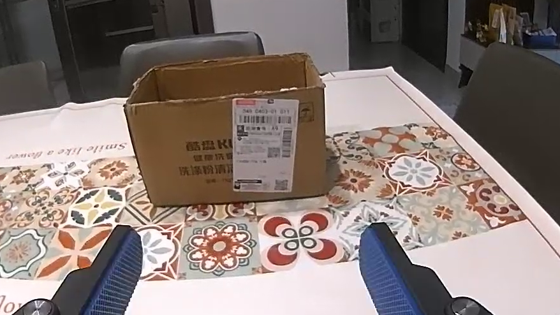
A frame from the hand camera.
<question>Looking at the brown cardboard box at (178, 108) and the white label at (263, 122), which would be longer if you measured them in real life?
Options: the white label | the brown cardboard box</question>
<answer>the brown cardboard box</answer>
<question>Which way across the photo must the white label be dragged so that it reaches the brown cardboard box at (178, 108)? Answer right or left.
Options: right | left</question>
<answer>left</answer>
